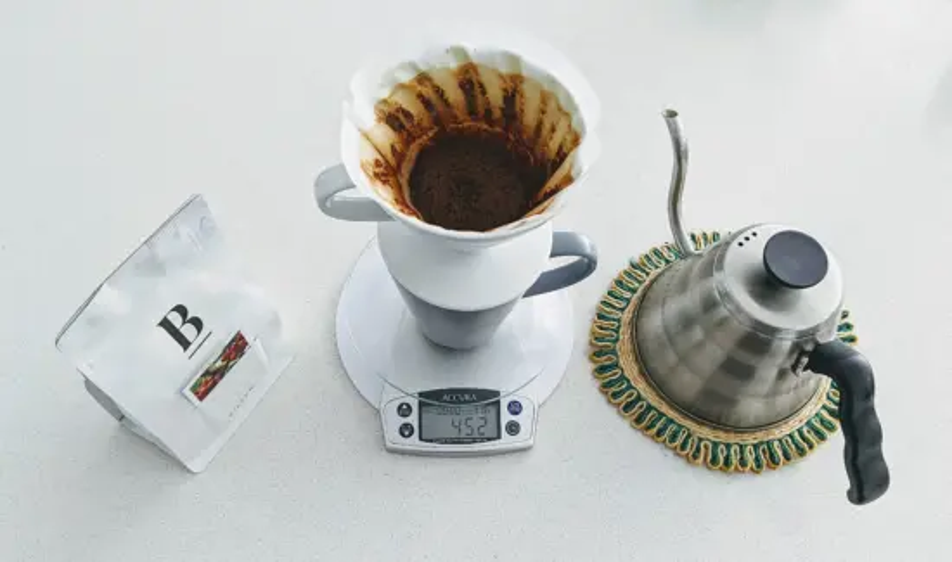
(1) What depth would a depth sensor at the camera report for the paper coffee filter?
Solution: 829 mm
(2) How far is the point at x=698, y=16 from me, looking through this camera?
Solution: 1089 mm
(3) How far back from the lens is the beaded trivet?
Solution: 938 mm
(4) camera to the stainless steel gooseneck kettle distance pls
Solution: 857 mm
